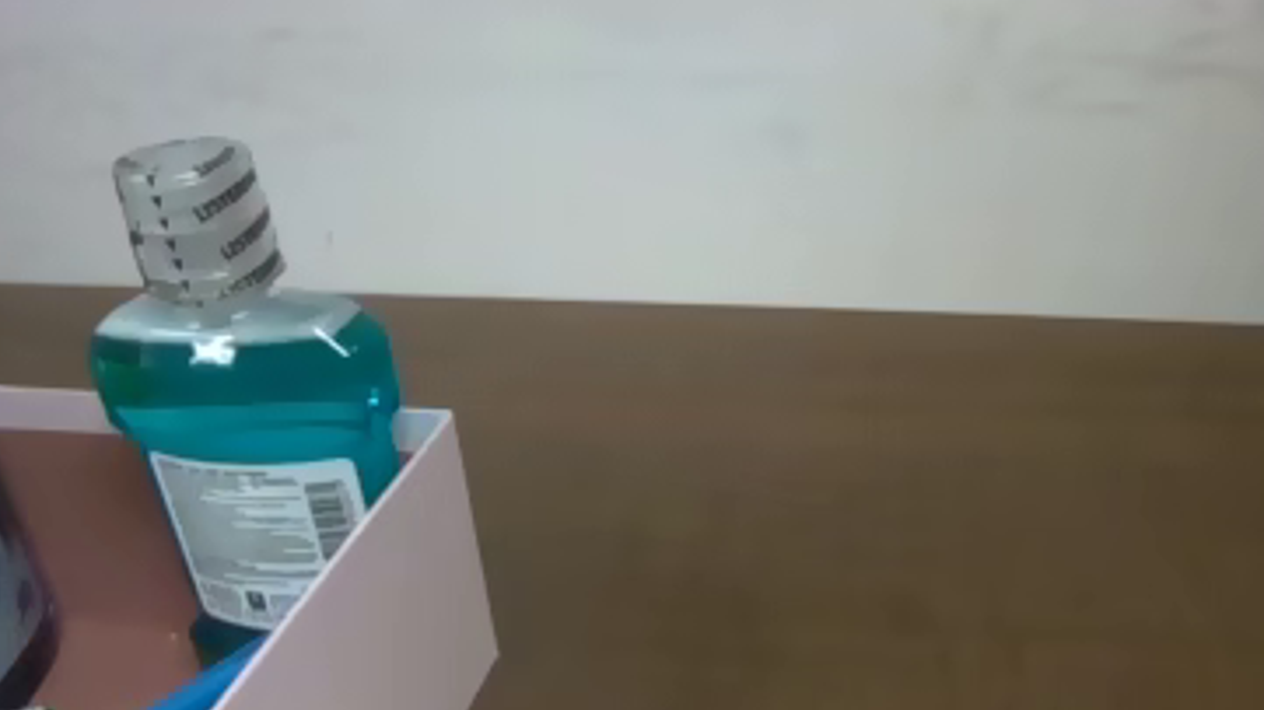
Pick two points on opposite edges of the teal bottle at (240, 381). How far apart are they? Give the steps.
Real size ≈ 7.4 cm
Edge pixels: (119, 427), (381, 328)
Apparent size = √((381 - 119)² + (427 - 328)²) = 280 px
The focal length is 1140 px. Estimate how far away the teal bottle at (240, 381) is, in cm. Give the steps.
Distance = focal length · real size / apparent size = 1140 · 7.4 / 280 = 30.1 cm
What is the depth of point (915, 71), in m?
0.564
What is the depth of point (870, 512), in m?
0.450
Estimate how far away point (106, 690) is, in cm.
35.9
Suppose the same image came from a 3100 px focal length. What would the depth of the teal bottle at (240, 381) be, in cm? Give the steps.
Distance = focal length · real size / apparent size = 3100 · 7.4 / 280 = 81.9 cm
